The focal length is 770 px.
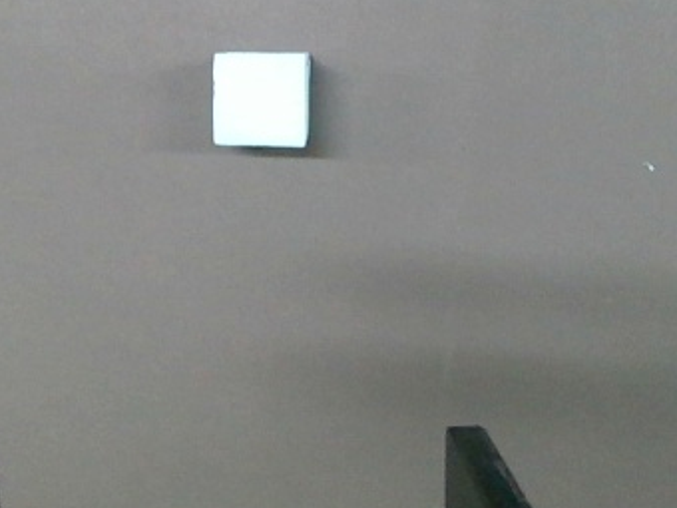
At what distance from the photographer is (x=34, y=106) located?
1.781 feet

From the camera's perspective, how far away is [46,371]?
23.20 inches

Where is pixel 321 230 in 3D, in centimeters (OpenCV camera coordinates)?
(-1.3, -1.8, 56.5)

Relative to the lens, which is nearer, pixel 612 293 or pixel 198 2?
pixel 198 2

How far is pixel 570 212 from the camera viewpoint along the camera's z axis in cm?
56.2

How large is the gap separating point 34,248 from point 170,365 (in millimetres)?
136

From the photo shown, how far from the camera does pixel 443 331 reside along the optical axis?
582mm

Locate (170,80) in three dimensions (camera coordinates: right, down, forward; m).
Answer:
(-0.121, -0.125, 0.539)

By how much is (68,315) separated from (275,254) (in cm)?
16.7

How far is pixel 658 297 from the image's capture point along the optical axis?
576mm

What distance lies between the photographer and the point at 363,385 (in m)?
0.59

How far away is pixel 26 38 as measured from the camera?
53.2cm

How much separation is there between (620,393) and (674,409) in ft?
0.13

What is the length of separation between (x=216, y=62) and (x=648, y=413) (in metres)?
0.40

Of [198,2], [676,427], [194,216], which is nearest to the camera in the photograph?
[198,2]

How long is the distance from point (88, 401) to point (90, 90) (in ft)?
0.78

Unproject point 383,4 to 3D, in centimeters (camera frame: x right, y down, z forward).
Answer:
(3.1, -17.3, 52.8)

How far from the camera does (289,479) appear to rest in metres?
0.61

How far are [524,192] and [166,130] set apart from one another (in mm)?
260

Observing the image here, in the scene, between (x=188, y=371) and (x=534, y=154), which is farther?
(x=188, y=371)

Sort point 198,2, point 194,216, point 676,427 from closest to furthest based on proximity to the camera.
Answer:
1. point 198,2
2. point 194,216
3. point 676,427

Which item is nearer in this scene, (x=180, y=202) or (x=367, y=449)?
(x=180, y=202)

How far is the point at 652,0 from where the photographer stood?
0.53 m
